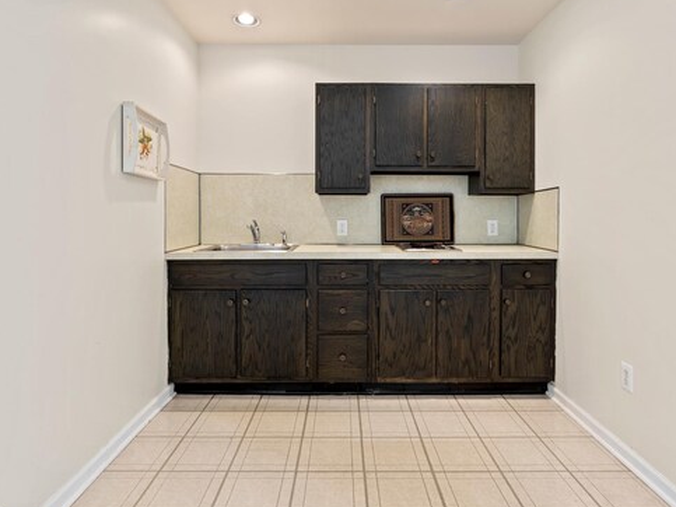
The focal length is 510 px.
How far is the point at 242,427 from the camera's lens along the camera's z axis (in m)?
2.72

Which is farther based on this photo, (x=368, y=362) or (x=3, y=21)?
(x=368, y=362)

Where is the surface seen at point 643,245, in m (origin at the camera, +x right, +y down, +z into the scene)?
(1.31, -0.03, 2.15)

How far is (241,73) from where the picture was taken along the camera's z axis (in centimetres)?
369

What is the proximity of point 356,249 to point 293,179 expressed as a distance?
83 cm

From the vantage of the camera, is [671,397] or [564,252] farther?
[564,252]

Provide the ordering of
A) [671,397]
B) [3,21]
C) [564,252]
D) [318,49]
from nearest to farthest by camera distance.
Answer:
1. [3,21]
2. [671,397]
3. [564,252]
4. [318,49]

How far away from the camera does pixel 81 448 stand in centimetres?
211

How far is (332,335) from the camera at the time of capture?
314cm

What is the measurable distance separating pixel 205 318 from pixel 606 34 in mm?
2656

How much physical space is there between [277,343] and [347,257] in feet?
2.22

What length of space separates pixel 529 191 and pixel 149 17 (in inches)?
99.8

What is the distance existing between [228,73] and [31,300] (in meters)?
2.44

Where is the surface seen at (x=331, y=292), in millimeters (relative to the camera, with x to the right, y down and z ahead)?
(-41, 233, 3128)

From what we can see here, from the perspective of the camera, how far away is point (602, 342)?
2.52m

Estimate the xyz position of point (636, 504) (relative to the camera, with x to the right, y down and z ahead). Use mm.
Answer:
(1150, 968, 1965)

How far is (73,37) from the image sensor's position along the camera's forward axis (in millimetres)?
1989

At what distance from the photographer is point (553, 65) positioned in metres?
3.07

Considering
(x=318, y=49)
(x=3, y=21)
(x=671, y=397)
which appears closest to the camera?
(x=3, y=21)

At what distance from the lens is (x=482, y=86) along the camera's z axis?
335cm

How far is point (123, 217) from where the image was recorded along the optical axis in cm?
246

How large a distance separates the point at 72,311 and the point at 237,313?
1200mm

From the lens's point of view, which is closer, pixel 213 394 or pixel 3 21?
pixel 3 21
